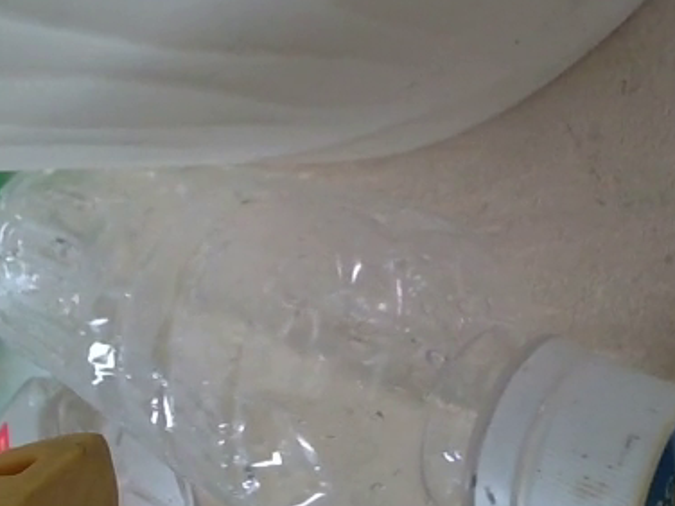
The surface at (429,160) and the surface at (252,411): distance? (in inches) Reply in plain English.
Looks like 2.6 inches.
Does the surface at (81,214) appear deeper in the image than the surface at (641,300)? True or false?
True
Camera-wise, the surface at (429,160) or the surface at (162,472), which is closer? Reply in plain English.
The surface at (429,160) is closest.
Need depth of the surface at (643,60) from the camera. (in inches) Reply in plain English.
It's 4.8 inches away.
Estimate the distance between the camera and the surface at (214,361). (in inches) Reply in plain English.
Estimated at 5.4 inches.
